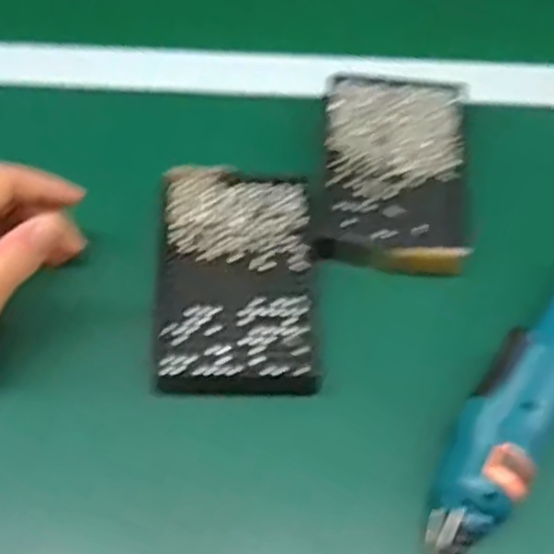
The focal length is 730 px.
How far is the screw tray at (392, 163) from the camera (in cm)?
46.2
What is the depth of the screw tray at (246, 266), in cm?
42.3
